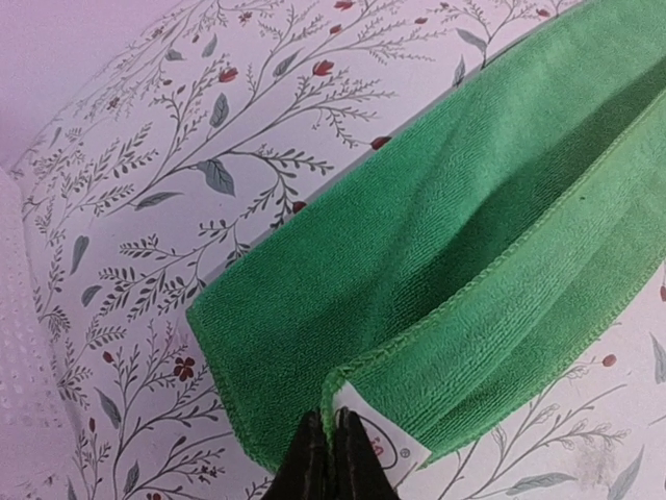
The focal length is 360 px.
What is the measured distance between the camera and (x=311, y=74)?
215 mm

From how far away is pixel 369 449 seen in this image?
2.79 inches

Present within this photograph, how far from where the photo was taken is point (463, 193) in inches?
6.16

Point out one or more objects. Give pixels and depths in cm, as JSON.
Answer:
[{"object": "white label", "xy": [390, 443], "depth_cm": 9.1}]

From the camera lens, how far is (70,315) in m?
0.21

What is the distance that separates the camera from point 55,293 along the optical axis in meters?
0.22

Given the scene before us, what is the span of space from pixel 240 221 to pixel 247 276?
3.7 centimetres

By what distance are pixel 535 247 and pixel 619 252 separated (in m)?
0.05

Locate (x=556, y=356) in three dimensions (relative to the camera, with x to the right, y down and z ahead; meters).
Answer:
(0.100, 0.049, 0.130)

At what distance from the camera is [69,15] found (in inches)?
9.17

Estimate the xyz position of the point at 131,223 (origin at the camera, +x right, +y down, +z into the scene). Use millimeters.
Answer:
(-134, -15, 215)

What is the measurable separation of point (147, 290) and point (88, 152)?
15.9 centimetres

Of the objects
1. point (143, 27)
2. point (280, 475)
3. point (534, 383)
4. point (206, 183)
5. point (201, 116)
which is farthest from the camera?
point (143, 27)

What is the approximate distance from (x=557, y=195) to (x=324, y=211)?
116 mm

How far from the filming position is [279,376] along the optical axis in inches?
5.96

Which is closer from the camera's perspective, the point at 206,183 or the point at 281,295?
the point at 281,295

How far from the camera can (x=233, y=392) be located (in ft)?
0.51

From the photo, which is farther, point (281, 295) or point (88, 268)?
point (88, 268)
